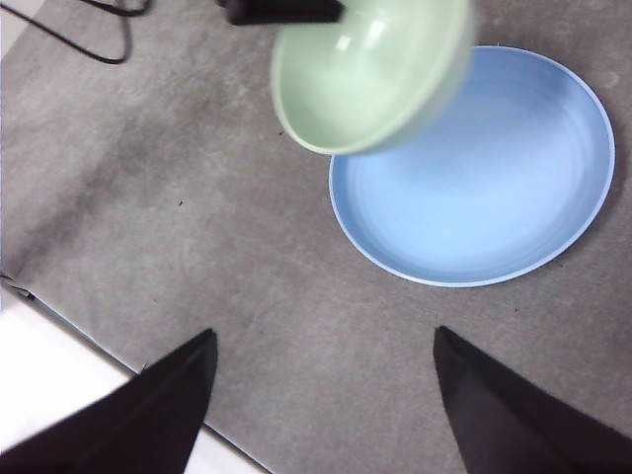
Give the along-axis distance from the fingertip plane to the blue plate at (481,199).
Answer: 0.216 m
Would you say the end effector should go up or down, in its camera view, to point directly at the green bowl at (362,79)?
Answer: up
Quick one: lateral offset from the jaws to the green bowl at (362,79)?
Answer: 0.025 m right
how much left or right till im lined up with the blue plate at (481,199)
Answer: 0.117 m right
How far is the green bowl at (362,79) beyond where the jaws currently end, along the gripper axis?
Answer: 0.209 m
